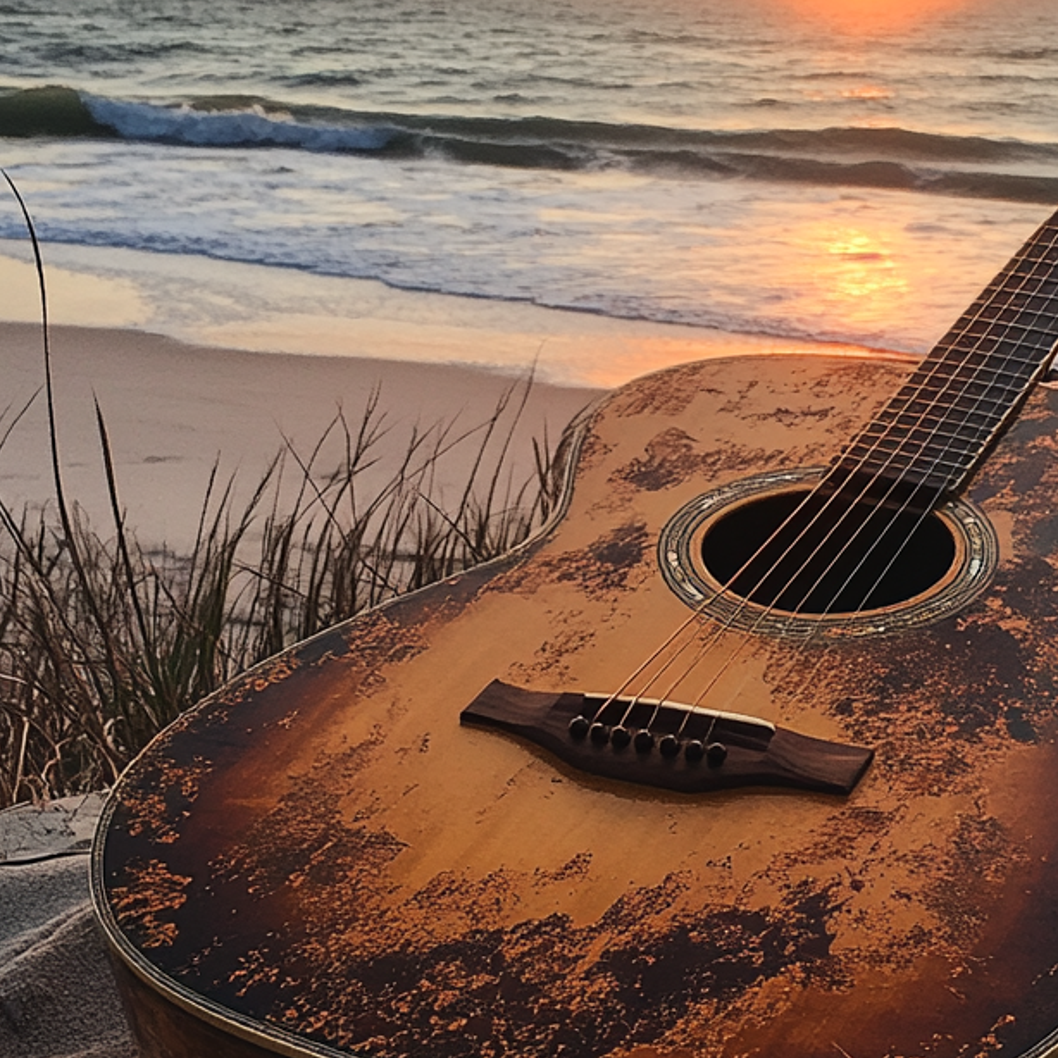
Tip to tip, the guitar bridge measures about 15.2 cm.
